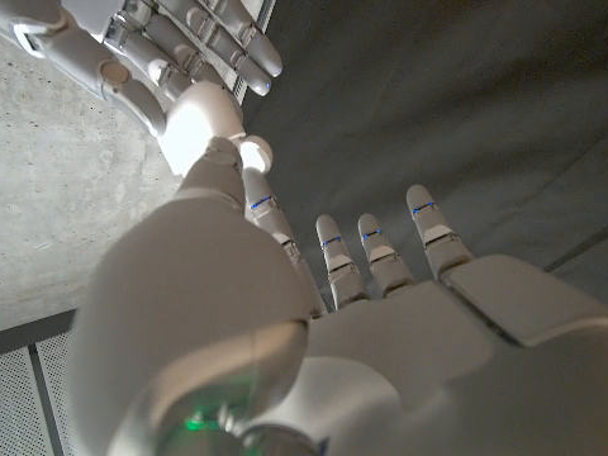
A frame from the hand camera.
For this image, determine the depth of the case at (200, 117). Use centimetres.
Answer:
approximately 15.5 cm
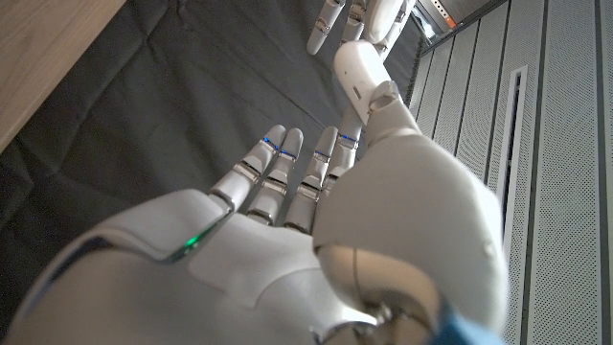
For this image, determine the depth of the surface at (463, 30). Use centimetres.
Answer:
approximately 175.4 cm
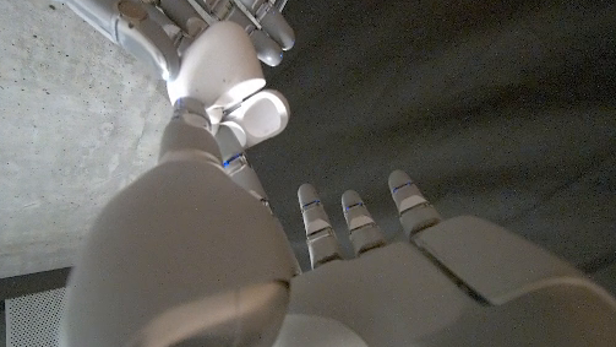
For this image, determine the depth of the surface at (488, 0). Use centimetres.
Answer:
approximately 42.0 cm
